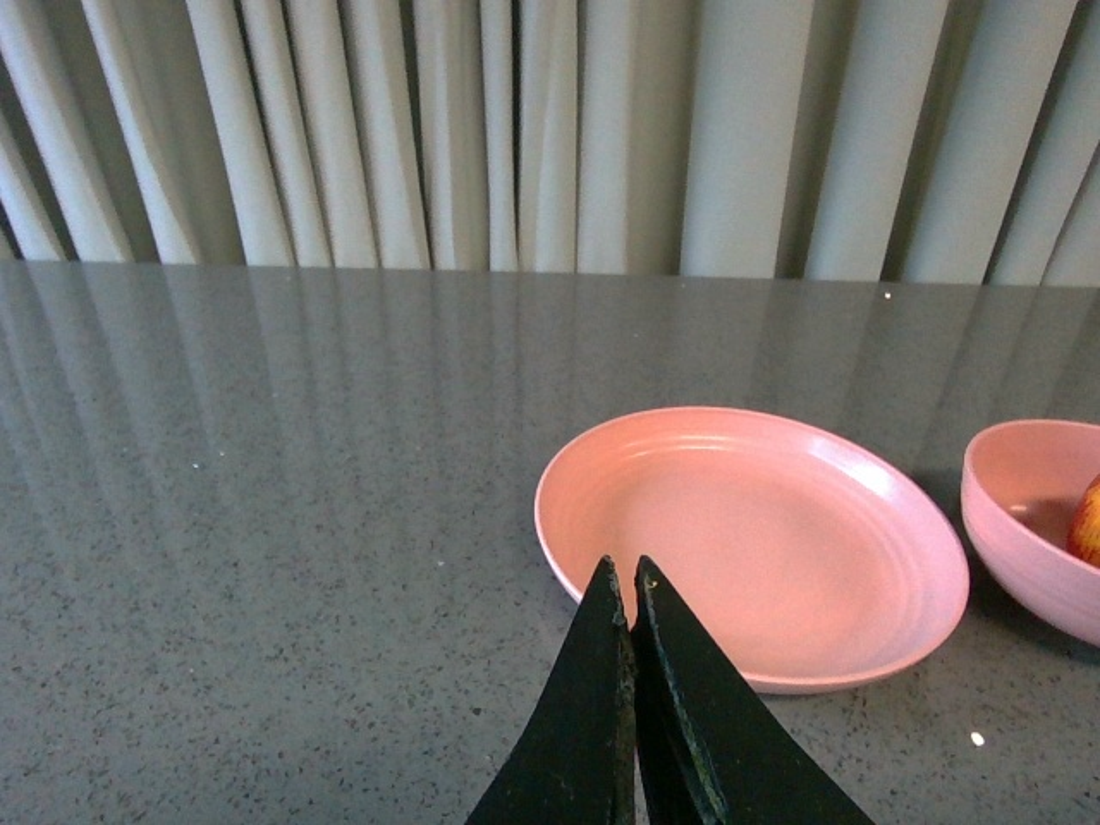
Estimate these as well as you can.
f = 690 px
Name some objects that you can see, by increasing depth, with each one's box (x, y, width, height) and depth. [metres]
1. red yellow apple: [1067, 476, 33, 91], 0.297 m
2. pink plate: [535, 407, 434, 286], 0.325 m
3. pink bowl: [961, 419, 139, 227], 0.346 m
4. white curtain: [0, 0, 1100, 285], 0.647 m

